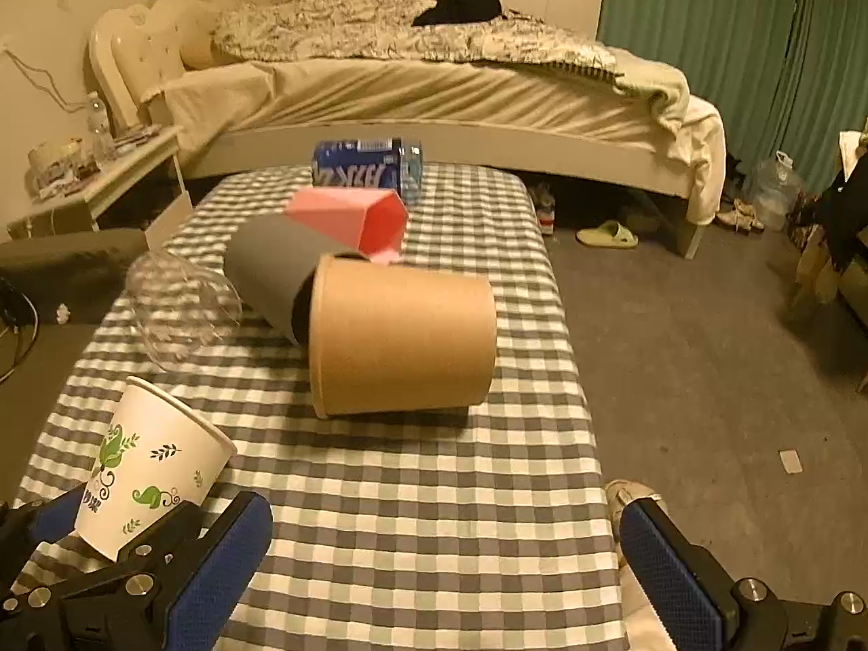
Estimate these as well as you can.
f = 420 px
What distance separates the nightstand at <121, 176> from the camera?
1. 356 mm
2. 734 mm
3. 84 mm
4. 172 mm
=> 2
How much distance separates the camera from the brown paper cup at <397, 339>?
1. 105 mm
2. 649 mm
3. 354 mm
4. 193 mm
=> 4
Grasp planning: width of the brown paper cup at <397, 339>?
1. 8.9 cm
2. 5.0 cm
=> 1
